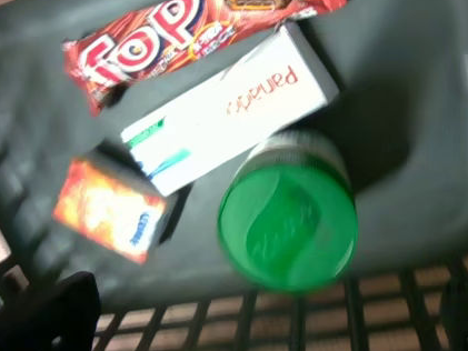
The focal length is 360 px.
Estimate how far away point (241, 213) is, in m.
0.17
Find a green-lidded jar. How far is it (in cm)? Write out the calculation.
Pixel: (288, 222)
Edges: (218, 224), (354, 201)
Span in the image = sqrt((354 - 218)^2 + (224 - 201)^2) = 138 px
Actual span ≈ 6.3 cm
Distance from the camera = focal length * actual span / span in the image = 360 * 6.3 / 138 = 16.4 cm
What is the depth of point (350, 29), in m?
0.21
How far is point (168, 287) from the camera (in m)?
0.28
